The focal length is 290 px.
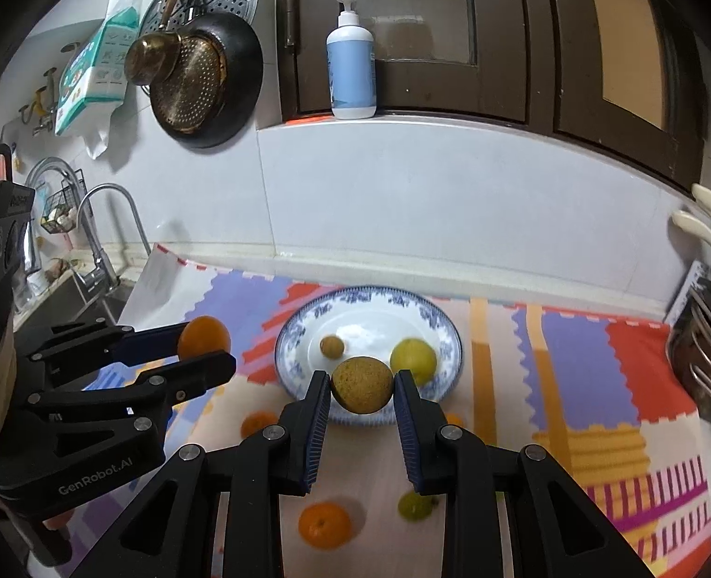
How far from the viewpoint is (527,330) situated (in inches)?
13.57

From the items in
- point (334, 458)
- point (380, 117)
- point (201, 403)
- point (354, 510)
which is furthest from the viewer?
point (380, 117)

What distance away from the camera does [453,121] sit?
304 mm

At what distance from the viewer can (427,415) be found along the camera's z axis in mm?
84

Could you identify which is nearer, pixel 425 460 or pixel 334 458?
pixel 425 460

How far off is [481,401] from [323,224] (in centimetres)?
31.2

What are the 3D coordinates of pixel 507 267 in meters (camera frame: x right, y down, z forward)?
(0.213, -0.032, 0.362)

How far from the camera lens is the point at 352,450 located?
232 mm

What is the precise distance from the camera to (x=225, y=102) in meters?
0.289

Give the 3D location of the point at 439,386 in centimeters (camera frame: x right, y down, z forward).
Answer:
(8.7, 10.0, 27.5)

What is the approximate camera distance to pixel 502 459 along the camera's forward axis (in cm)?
6.2

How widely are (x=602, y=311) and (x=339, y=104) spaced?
1.604 feet

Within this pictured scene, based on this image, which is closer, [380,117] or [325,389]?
[325,389]

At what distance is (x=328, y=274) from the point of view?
17.17 inches

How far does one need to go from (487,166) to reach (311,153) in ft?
0.733

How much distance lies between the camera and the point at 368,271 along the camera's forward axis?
0.415 meters

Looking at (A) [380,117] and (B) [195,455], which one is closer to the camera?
(B) [195,455]

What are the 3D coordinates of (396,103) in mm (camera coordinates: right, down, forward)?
(56, -261, 337)

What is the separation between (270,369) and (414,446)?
0.274 m

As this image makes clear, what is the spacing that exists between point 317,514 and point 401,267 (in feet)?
1.074

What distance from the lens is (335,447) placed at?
0.772 ft

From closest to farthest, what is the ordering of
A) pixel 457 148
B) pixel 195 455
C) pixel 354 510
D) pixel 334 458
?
pixel 195 455 → pixel 354 510 → pixel 334 458 → pixel 457 148

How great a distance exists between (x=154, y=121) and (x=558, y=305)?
2.455 feet
